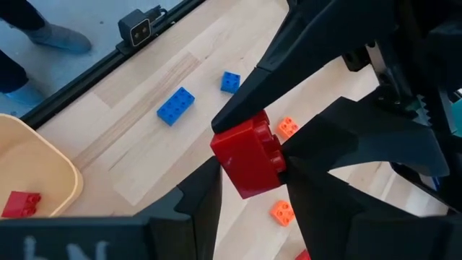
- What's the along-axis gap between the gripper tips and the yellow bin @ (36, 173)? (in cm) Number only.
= 19.5
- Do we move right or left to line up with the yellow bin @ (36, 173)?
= left
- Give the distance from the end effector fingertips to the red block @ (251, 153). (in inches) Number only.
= 0.5
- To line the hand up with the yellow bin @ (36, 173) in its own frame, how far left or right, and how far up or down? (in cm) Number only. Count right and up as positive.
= (-29.2, -12.4)
